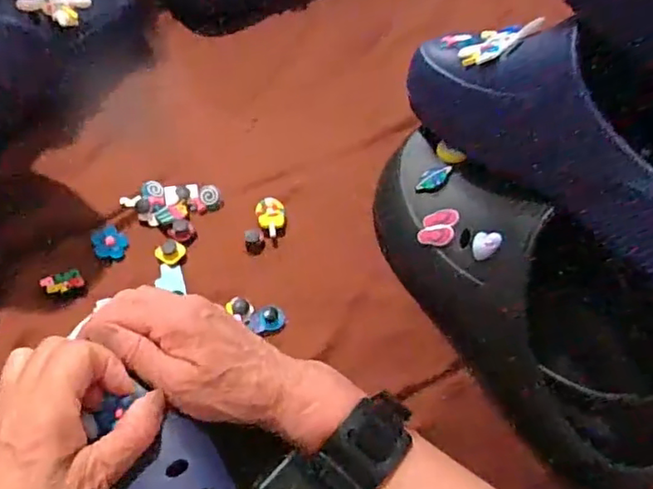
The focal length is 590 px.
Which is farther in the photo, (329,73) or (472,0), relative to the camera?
(472,0)

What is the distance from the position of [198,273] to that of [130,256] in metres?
0.05

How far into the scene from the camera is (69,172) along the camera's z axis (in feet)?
1.51

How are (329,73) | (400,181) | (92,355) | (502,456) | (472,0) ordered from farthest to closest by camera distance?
1. (472,0)
2. (329,73)
3. (400,181)
4. (502,456)
5. (92,355)

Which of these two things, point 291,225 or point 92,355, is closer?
point 92,355

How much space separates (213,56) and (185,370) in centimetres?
34.6

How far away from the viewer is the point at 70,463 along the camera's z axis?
26.7 centimetres

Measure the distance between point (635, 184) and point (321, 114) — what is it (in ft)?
0.95

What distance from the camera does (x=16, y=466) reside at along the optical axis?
25.7 cm

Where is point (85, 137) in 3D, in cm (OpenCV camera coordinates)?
(-19.9, -8.8, 48.0)

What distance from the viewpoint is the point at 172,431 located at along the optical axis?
310 mm

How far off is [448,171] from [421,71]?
76 millimetres

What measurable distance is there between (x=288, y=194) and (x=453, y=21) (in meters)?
0.29

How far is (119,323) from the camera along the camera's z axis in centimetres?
33.2

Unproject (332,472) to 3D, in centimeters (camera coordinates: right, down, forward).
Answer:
(0.3, 12.4, 32.5)

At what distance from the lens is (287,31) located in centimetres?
59.9

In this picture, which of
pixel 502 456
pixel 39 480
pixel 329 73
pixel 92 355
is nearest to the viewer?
pixel 39 480

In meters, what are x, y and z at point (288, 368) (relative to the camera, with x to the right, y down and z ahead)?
(-0.022, 0.072, 0.344)

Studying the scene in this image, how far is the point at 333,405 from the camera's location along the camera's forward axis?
334 mm

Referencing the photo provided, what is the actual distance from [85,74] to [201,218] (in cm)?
16.8

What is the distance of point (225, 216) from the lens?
46.0 cm

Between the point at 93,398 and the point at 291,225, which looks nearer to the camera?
the point at 93,398

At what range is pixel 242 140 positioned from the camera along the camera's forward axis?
0.51 meters
